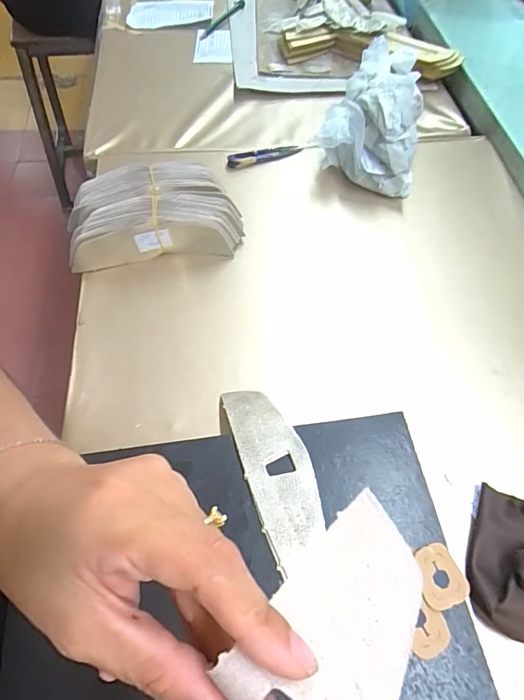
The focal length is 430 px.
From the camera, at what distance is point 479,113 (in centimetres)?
64.1

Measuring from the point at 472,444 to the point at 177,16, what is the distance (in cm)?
86.7

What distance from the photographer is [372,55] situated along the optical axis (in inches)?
19.81

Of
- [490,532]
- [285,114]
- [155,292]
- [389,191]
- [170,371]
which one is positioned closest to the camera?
[490,532]

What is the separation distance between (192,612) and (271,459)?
18.2 centimetres

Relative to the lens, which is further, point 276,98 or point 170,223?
point 276,98

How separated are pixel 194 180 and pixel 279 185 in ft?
0.40

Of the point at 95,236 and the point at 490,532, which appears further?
the point at 95,236

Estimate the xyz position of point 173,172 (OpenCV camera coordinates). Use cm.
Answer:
(-9.6, -19.1, 46.3)

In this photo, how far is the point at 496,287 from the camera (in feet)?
1.53

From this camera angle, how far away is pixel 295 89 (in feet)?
2.10

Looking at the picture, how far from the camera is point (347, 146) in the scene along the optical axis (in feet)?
1.64

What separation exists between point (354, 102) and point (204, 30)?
39.3 centimetres

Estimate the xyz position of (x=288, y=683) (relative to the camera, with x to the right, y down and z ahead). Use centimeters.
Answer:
(0.8, 10.0, 12.9)

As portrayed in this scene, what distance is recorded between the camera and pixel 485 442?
0.38 m

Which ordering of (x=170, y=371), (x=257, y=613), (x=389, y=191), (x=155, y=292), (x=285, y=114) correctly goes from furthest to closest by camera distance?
(x=285, y=114)
(x=389, y=191)
(x=155, y=292)
(x=170, y=371)
(x=257, y=613)

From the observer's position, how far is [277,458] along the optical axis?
336 mm

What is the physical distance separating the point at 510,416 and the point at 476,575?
0.474 feet

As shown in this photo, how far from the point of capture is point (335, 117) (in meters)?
0.49

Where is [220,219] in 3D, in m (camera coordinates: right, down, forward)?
(-0.044, -0.136, 0.450)

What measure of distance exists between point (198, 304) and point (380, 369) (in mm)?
190

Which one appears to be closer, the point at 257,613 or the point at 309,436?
the point at 257,613

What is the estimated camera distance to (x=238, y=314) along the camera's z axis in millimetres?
433
